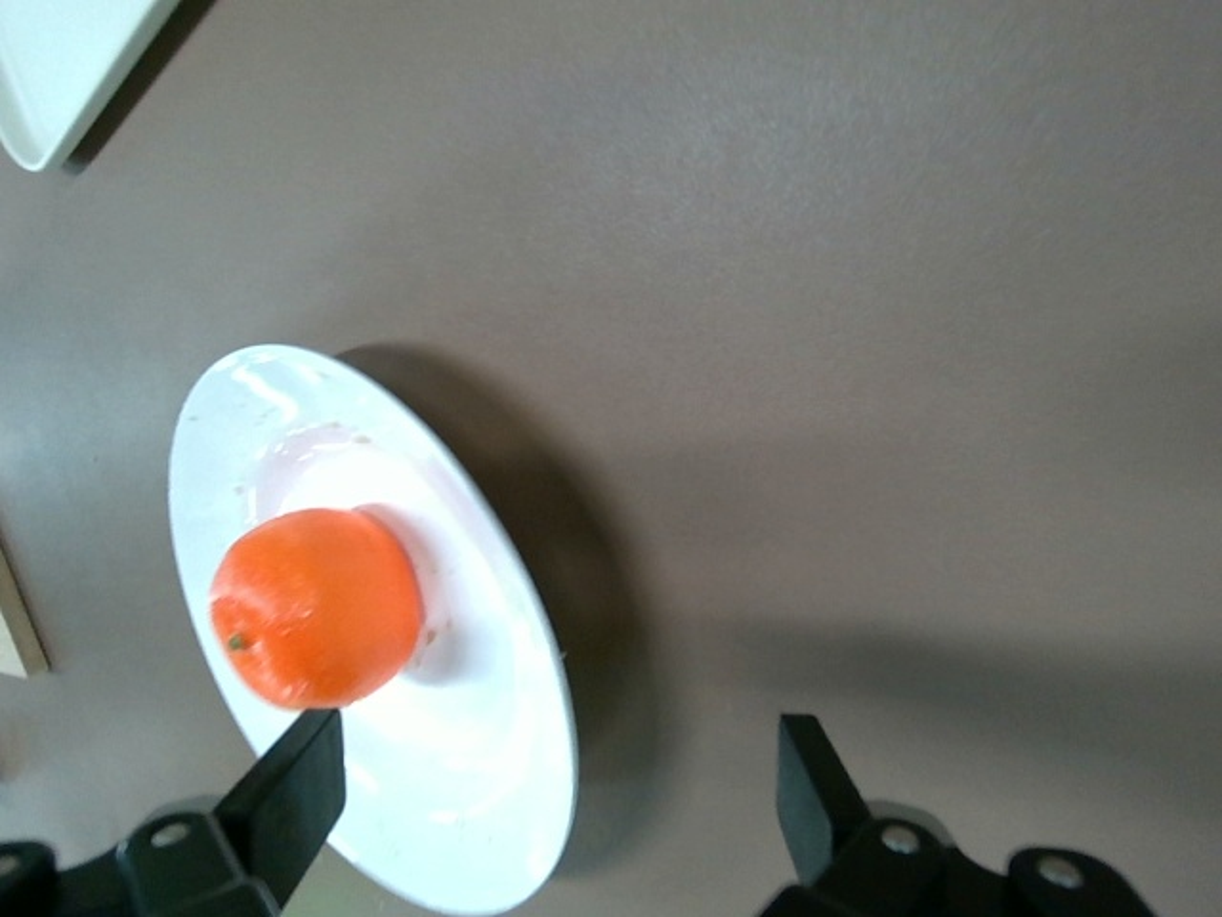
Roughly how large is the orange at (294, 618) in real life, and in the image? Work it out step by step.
Actual size ≈ 7.0 cm
Opposite edges: (226, 653), (410, 561)
Size in pixels = √((410 − 226)² + (653 − 561)²) = 206 px
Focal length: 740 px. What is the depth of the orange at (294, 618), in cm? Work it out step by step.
Depth = focal length × actual size ÷ size in pixels = 740 × 7.0 ÷ 206 = 25.1 cm
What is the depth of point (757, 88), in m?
0.170
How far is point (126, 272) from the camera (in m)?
0.360
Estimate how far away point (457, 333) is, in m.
0.245
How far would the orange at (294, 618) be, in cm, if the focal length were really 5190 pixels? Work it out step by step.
Depth = focal length × actual size ÷ size in pixels = 5190 × 7.0 ÷ 206 = 176.4 cm
